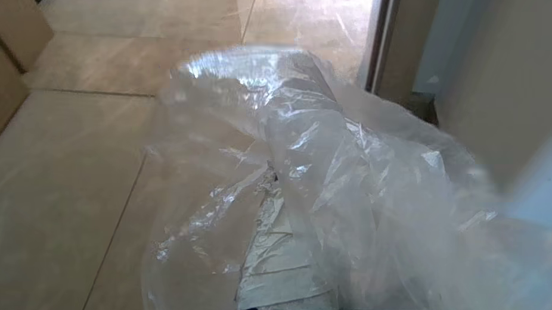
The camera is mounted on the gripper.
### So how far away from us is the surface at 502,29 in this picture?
~592mm

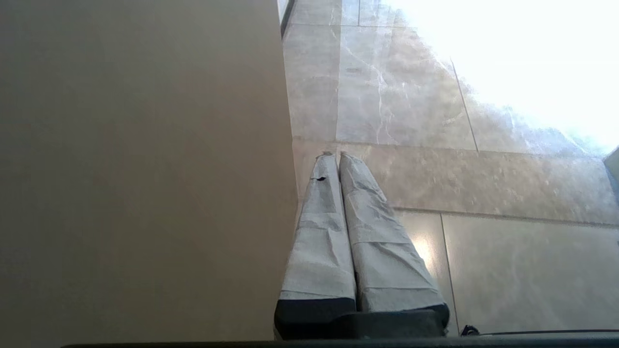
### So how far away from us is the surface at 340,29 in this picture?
~1543mm

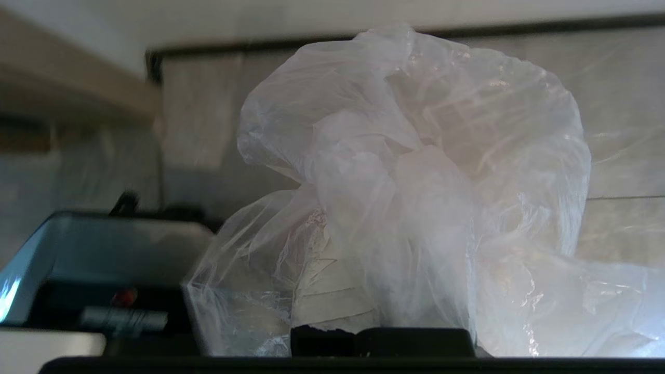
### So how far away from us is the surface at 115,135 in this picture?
~753mm

